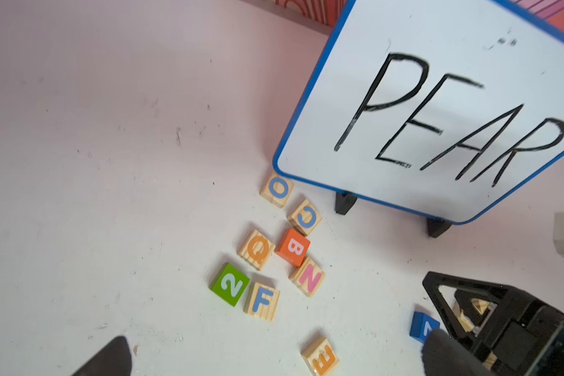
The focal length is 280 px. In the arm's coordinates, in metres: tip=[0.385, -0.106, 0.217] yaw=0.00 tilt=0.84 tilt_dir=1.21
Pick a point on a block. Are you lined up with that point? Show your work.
Block: at (229, 284)
Where the gripper would land if lowered vertically: (191, 310)
Error right in the image ≈ 0.033 m
Error up in the image ≈ 0.023 m
Image right, in the arm's axes = (cos(yaw), sin(yaw)) = (cos(0.00), sin(0.00)) = (1.000, 0.000)
Image up, in the arm's axes = (-sin(yaw), cos(yaw)) = (0.000, 1.000)
Move = error right · image right + error up · image up = 0.033 · (1.000, 0.000) + 0.023 · (0.000, 1.000) = (0.033, 0.023) m
Target = tip + move = (0.385, -0.106) + (0.033, 0.023) = (0.418, -0.083) m
Distance to move = √(0.033² + 0.023²) = 0.040 m
Lined up (within 0.02 m)? 0.040 ≥ 0.02, so no
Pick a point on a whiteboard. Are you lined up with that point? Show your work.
Whiteboard: at (453, 94)
Where the gripper would land if lowered vertically: (191, 310)
Error right in the image ≈ 0.203 m
Error up in the image ≈ 0.177 m
Image right, in the arm's axes = (cos(yaw), sin(yaw)) = (cos(0.00), sin(0.00)) = (1.000, 0.000)
Image up, in the arm's axes = (-sin(yaw), cos(yaw)) = (0.000, 1.000)
Move = error right · image right + error up · image up = 0.203 · (1.000, 0.000) + 0.177 · (0.000, 1.000) = (0.203, 0.177) m
Target = tip + move = (0.385, -0.106) + (0.203, 0.177) = (0.588, 0.071) m
Distance to move = √(0.203² + 0.177²) = 0.269 m
Lined up (within 0.02 m)? 0.269 ≥ 0.02, so no
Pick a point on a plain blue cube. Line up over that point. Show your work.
Plain blue cube: at (419, 326)
Where the gripper would land if lowered vertically: (191, 310)
Error right in the image ≈ 0.274 m
Error up in the image ≈ -0.025 m
Image right, in the arm's axes = (cos(yaw), sin(yaw)) = (cos(0.00), sin(0.00)) = (1.000, 0.000)
Image up, in the arm's axes = (-sin(yaw), cos(yaw)) = (0.000, 1.000)
Move = error right · image right + error up · image up = 0.274 · (1.000, 0.000) + (-0.025) · (0.000, 1.000) = (0.274, -0.025) m
Target = tip + move = (0.385, -0.106) + (0.274, -0.025) = (0.659, -0.131) m
Distance to move = √(0.274² + (-0.025)²) = 0.275 m
Already lined up (within 0.02 m)? 0.275 ≥ 0.02, so no
